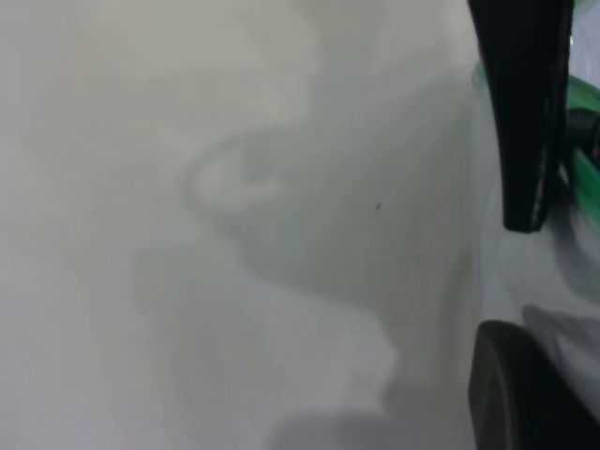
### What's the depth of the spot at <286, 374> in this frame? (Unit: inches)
9.6 inches

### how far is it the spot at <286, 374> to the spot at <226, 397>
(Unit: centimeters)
2.7 centimeters

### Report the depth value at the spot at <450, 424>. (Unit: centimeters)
23.1 centimeters

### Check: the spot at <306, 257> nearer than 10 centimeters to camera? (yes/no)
No

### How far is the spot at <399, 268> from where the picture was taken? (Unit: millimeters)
257 millimeters

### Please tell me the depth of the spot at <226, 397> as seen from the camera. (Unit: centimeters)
24.4 centimeters

